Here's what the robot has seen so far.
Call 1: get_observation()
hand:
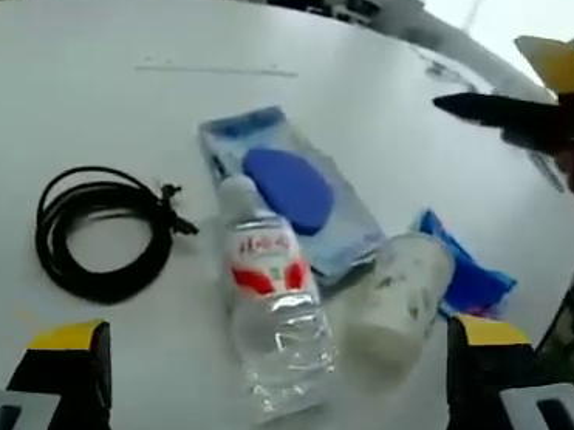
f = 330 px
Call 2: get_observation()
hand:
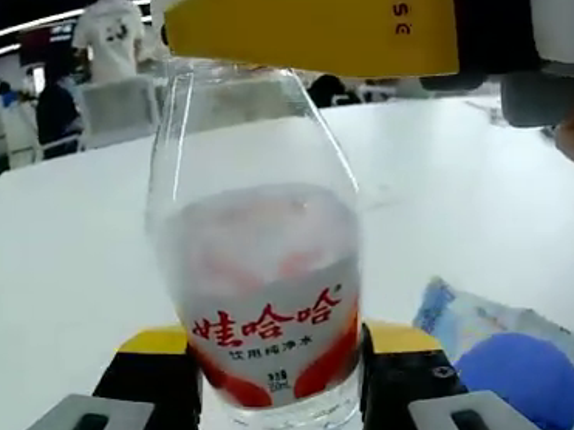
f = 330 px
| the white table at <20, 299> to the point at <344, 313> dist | 346 millimeters |
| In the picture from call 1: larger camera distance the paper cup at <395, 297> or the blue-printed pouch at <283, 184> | the blue-printed pouch |
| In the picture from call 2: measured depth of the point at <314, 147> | 77 millimeters |
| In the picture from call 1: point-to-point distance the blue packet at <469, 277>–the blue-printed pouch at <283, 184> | 210 millimeters |
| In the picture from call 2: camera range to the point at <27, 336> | 214 millimeters |
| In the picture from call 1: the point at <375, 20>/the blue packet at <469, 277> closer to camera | the blue packet at <469, 277> |
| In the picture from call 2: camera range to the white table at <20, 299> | 255 millimeters |
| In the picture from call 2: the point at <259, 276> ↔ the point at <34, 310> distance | 309 millimeters |
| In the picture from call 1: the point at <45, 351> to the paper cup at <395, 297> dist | 197 millimeters |
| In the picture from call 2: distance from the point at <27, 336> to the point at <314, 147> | 306 millimeters |
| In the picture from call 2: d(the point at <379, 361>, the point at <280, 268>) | 42 millimeters |
